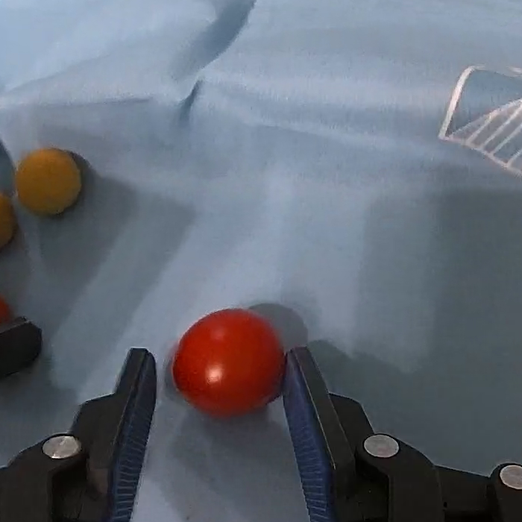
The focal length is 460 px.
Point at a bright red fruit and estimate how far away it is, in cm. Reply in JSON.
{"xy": [228, 362], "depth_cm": 10.5}
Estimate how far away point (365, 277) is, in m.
0.132
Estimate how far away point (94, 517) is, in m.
0.063
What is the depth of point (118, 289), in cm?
15.3
